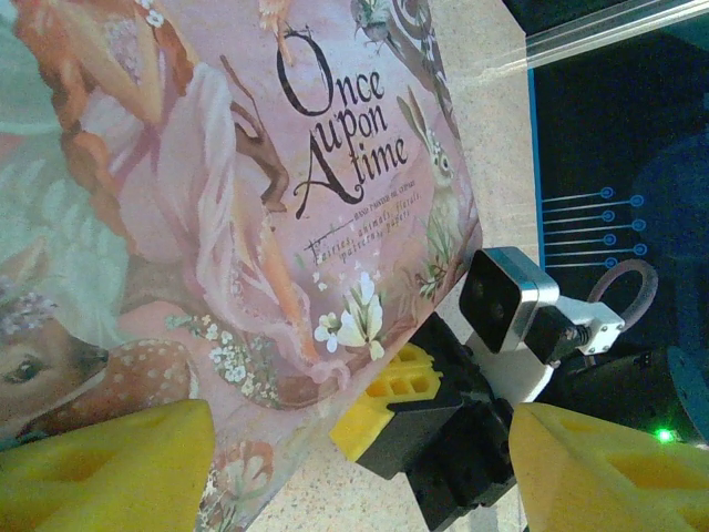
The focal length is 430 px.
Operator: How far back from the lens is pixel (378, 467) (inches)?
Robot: approximately 8.2 in
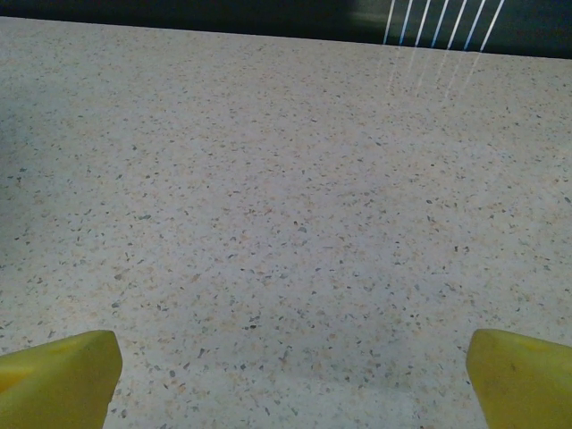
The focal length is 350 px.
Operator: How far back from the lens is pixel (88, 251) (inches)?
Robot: approximately 8.1 in
